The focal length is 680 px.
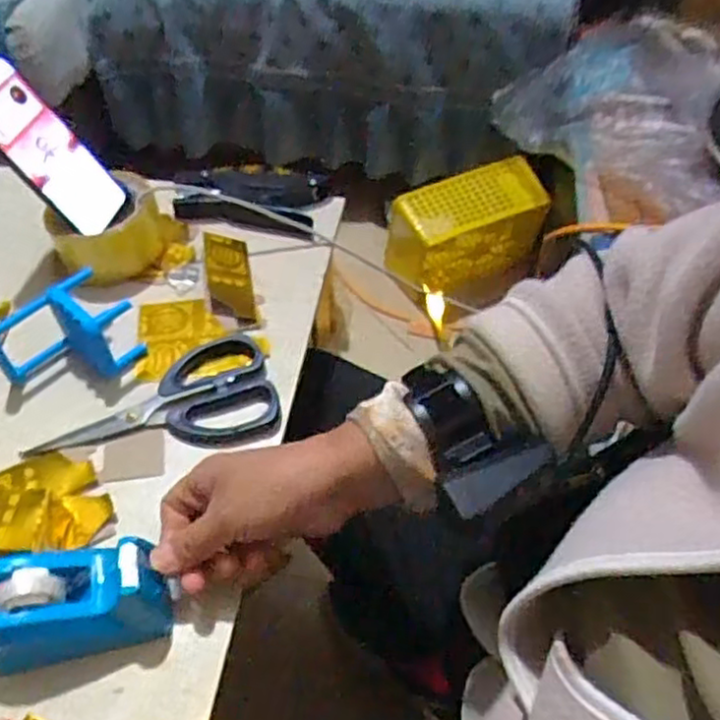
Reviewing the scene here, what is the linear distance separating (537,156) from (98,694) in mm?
1035

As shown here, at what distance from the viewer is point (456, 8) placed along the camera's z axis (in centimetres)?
110.8

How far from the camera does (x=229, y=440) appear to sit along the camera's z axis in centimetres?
50.7

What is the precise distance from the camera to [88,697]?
400mm

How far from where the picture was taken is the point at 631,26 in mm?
1142

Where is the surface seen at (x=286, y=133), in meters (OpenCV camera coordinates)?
(-0.147, -0.452, 1.341)

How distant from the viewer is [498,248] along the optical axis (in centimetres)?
125.5

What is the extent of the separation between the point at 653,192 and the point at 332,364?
0.532 m

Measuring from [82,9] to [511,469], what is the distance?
3.729ft

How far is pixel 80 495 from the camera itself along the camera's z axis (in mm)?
470

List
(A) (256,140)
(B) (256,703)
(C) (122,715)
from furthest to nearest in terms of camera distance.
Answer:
(A) (256,140)
(B) (256,703)
(C) (122,715)

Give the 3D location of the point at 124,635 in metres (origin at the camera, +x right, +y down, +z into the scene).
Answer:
(-0.143, 0.167, 0.410)

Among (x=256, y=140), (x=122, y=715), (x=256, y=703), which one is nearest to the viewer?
(x=122, y=715)

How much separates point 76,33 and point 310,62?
1.341 ft

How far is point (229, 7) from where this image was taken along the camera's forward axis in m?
1.154

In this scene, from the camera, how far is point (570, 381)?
0.400 metres

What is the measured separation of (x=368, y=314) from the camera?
1203mm

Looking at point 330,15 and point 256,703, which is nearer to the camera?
point 256,703

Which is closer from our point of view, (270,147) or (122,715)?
(122,715)

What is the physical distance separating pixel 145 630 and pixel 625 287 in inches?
13.55

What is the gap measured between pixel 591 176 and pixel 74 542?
0.851 metres

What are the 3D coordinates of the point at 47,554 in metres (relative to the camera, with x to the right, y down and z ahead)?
(-0.191, 0.119, 0.407)

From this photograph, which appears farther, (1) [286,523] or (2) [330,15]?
(2) [330,15]
